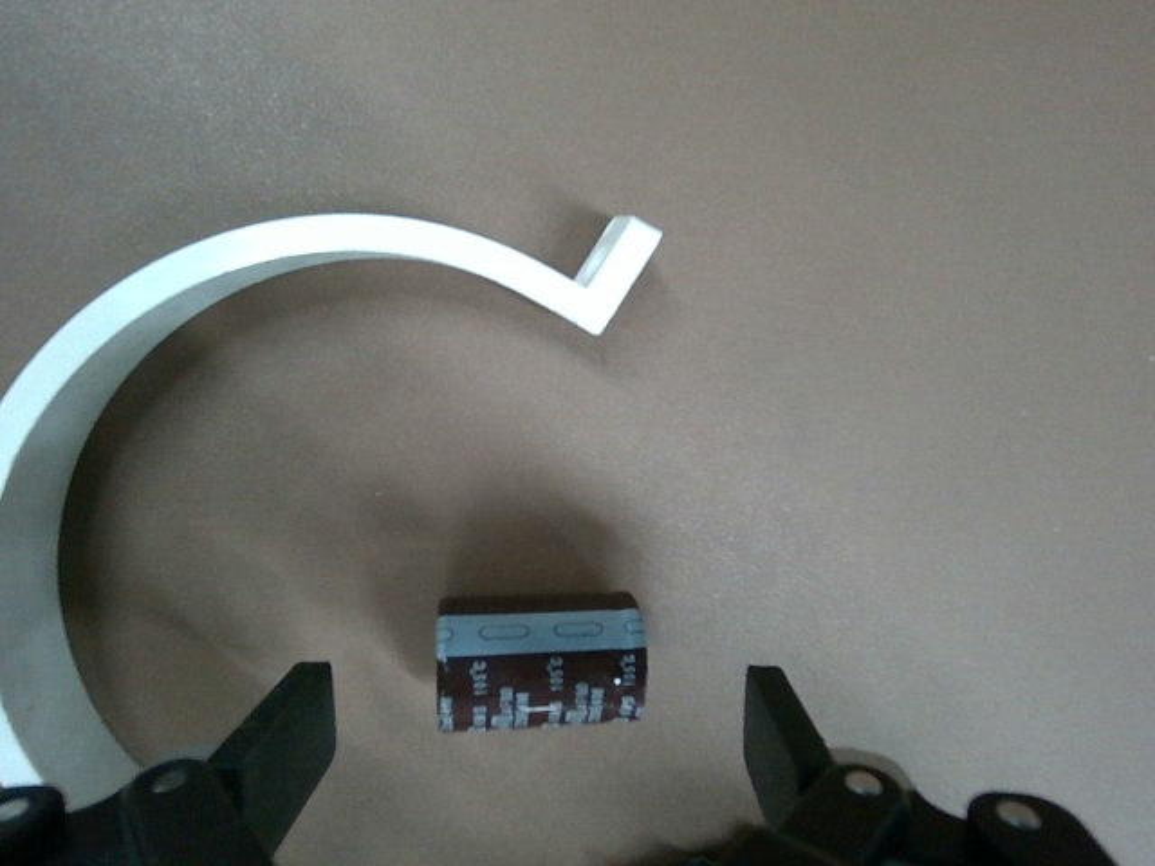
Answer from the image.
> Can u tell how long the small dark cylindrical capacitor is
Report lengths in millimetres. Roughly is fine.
The overall length of the small dark cylindrical capacitor works out to 43 mm.
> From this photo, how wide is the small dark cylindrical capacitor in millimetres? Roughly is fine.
A grasp on the small dark cylindrical capacitor requires a jaw opening of about 26 mm.
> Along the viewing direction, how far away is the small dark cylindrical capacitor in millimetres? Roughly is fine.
From where the picture was taken, the small dark cylindrical capacitor is about 143 mm away.
